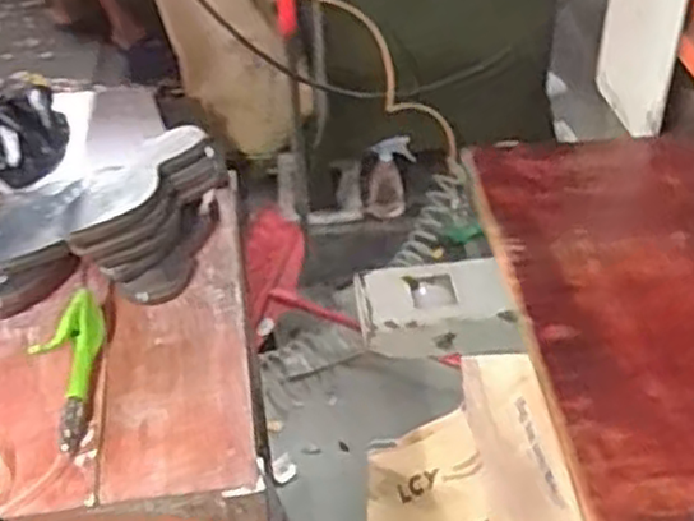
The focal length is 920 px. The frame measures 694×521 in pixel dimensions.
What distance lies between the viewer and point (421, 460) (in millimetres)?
1606

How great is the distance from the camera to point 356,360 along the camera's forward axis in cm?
190.1

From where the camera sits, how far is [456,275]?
754mm

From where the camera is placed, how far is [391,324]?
2.328 feet

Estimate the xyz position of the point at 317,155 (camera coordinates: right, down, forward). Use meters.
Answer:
(-0.073, -0.256, 2.237)

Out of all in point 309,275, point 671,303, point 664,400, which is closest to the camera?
point 664,400

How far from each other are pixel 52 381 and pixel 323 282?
127.1cm

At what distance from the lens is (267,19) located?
2256 millimetres

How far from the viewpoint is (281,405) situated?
6.163ft

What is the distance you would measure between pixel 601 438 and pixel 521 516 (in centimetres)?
81.3

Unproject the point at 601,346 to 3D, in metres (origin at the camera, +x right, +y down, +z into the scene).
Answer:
(0.179, 0.061, 0.637)

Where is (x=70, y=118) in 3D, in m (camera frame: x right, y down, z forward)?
(-0.661, -0.341, 2.230)

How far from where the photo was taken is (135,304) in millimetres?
1042

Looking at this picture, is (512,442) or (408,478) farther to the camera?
(408,478)

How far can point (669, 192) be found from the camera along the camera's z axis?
2.499 ft

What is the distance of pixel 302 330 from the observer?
1.916 meters

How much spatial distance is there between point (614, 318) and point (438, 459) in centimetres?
98.4

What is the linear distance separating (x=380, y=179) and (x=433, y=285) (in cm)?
157.2

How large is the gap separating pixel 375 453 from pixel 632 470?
108.5 centimetres

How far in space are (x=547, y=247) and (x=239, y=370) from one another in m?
0.379

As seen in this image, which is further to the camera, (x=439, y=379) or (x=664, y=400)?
(x=439, y=379)

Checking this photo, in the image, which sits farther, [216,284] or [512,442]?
[512,442]

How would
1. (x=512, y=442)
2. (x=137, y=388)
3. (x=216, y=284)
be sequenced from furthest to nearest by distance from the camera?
(x=512, y=442) > (x=216, y=284) > (x=137, y=388)
